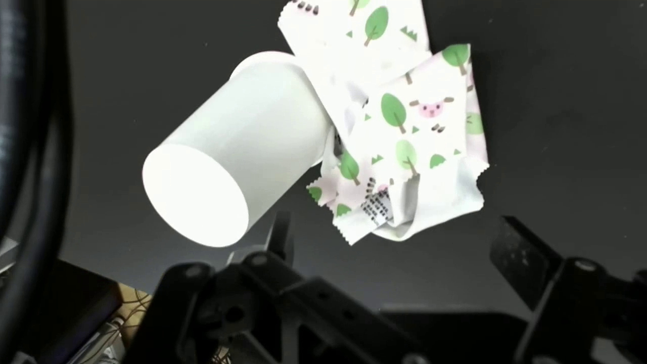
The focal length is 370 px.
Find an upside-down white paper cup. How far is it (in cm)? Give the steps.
Location: (252, 126)
Endpoints: (198, 107), (282, 194)
Size in the image = √((282 - 198)² + (194 - 107)²) = 121 px
Real size ≈ 6.9 cm
Distance = focal length · real size / size in the image = 370 · 6.9 / 121 = 21.1 cm
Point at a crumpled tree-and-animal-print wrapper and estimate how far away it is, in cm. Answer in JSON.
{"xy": [404, 121], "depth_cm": 22.3}
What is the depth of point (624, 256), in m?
0.249
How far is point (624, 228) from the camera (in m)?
0.239
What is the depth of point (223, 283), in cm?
11.2
